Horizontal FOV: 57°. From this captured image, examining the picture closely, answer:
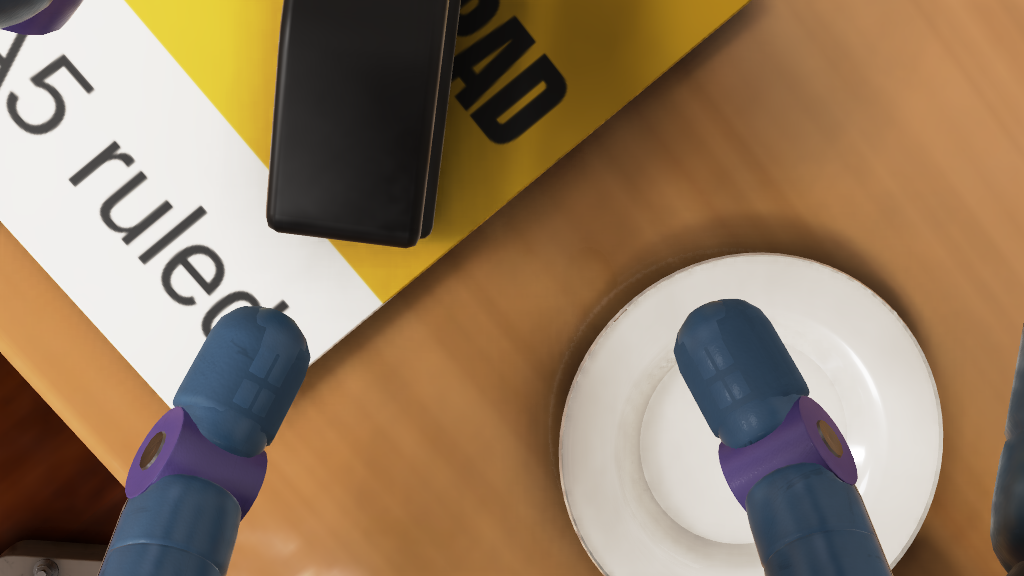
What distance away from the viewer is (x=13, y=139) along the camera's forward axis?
26.7cm

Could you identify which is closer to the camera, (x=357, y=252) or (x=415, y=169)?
(x=415, y=169)

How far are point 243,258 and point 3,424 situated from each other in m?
0.915

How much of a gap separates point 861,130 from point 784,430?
0.483ft

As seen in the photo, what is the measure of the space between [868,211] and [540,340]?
0.111 m

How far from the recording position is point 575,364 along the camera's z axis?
0.975 feet

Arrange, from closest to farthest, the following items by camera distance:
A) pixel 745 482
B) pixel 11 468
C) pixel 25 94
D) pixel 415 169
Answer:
1. pixel 745 482
2. pixel 415 169
3. pixel 25 94
4. pixel 11 468

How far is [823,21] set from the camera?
292 mm

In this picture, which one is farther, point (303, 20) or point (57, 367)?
point (57, 367)

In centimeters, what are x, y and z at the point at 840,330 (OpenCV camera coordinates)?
(10.0, 1.3, 28.9)

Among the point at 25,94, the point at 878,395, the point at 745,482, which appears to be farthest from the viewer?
the point at 878,395

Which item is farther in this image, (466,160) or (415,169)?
(466,160)

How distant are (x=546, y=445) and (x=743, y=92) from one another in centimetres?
12.6

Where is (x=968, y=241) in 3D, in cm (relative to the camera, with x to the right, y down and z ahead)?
(14.6, -1.5, 30.3)

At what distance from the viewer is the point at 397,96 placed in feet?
0.695

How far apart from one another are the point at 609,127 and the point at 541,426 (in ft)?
0.312

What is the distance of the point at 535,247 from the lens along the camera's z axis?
292 millimetres

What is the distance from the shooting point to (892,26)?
0.294 meters

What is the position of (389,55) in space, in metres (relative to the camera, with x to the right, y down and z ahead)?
(-0.027, -0.051, 0.209)

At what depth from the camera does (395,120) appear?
21.3cm

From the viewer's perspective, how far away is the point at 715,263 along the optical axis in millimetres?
283

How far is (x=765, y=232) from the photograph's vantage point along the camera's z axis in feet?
0.977

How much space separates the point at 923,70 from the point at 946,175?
0.034 metres
